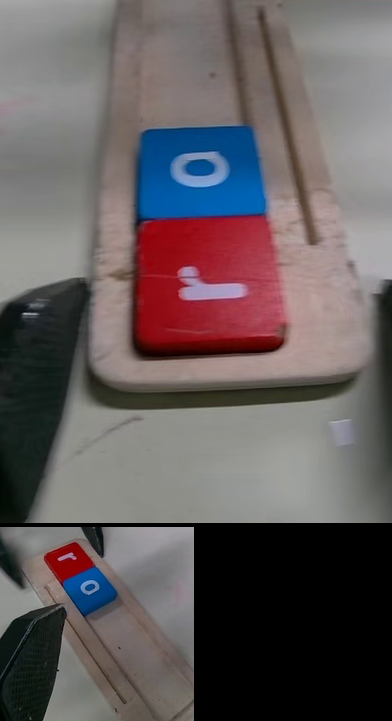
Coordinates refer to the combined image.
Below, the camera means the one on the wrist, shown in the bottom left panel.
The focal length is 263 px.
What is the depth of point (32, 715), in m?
0.070
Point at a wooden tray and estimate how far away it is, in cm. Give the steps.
Pixel: (145, 680)
Opposite edges: (83, 662), (150, 618)
Size in pixels = sqrt((150 - 83)^2 + (662 - 618)^2) = 80 px
Actual size: about 6.2 cm
Distance from the camera = focal length * actual size / size in pixels = 263 * 6.2 / 80 = 20.4 cm
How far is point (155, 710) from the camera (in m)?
0.180
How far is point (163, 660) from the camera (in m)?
0.198
